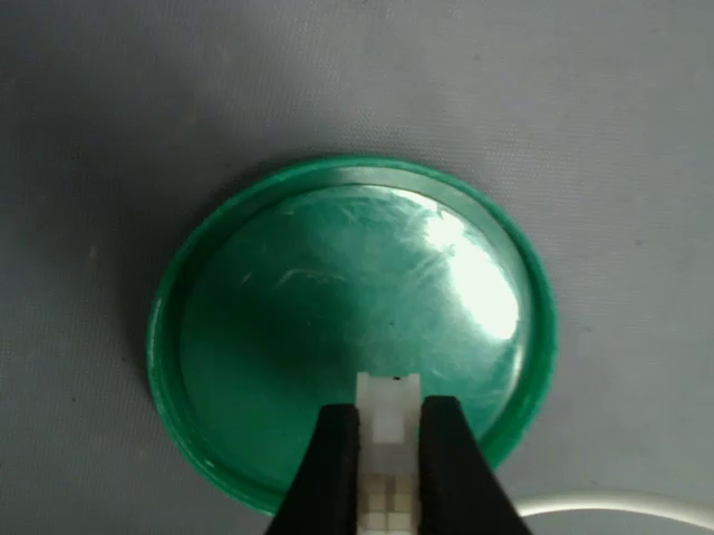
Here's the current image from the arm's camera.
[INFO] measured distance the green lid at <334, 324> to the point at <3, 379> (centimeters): 7.3
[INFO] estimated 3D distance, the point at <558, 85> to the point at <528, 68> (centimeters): 0.7
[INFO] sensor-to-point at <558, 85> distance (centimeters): 13.8
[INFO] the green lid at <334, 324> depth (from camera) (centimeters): 14.9
